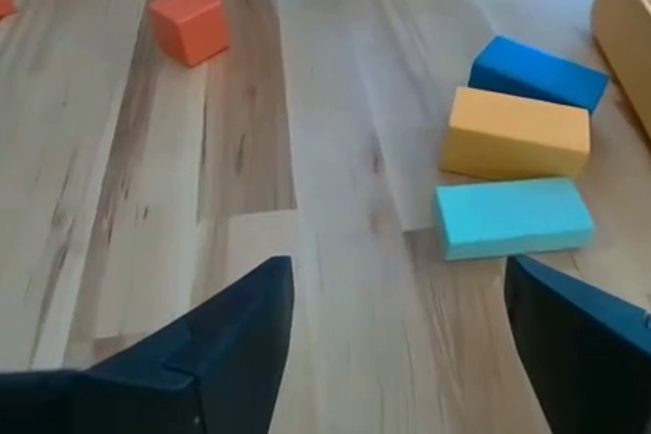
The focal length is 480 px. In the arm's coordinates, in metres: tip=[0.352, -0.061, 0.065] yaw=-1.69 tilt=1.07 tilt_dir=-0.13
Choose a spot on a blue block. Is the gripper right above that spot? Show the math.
Blue block: pixel (518, 216)
Going straight down, the gripper lands at: (385, 388)
Error right in the image: about 0.055 m
Error up in the image: about 0.063 m
Image right, in the arm's axes = (cos(yaw), sin(yaw)) = (cos(-1.69), sin(-1.69)) = (-0.119, -0.993)
Image up, in the arm's axes = (-sin(yaw), cos(yaw)) = (0.993, -0.119)
Move = error right * image right + error up * image up = 0.055 * (-0.119, -0.993) + 0.063 * (0.993, -0.119) = (0.056, -0.062) m
Goal = tip + move = (0.352, -0.061) + (0.056, -0.062) = (0.408, -0.123) m
Length of the move = sqrt(0.056^2 + (-0.062)^2) = 0.084 m
Lined up (within 0.02 m)? 0.084 >= 0.02, so no
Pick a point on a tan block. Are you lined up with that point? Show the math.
Tan block: pixel (518, 138)
Going straight down, the gripper lands at: (385, 388)
Error right in the image: about 0.058 m
Error up in the image: about 0.094 m
Image right, in the arm's axes = (cos(yaw), sin(yaw)) = (cos(-1.69), sin(-1.69)) = (-0.119, -0.993)
Image up, in the arm's axes = (-sin(yaw), cos(yaw)) = (0.993, -0.119)
Move = error right * image right + error up * image up = 0.058 * (-0.119, -0.993) + 0.094 * (0.993, -0.119) = (0.086, -0.069) m
Goal = tip + move = (0.352, -0.061) + (0.086, -0.069) = (0.438, -0.130) m
Length of the move = sqrt(0.086^2 + (-0.069)^2) = 0.110 m
Lined up (within 0.02 m)? 0.110 >= 0.02, so no
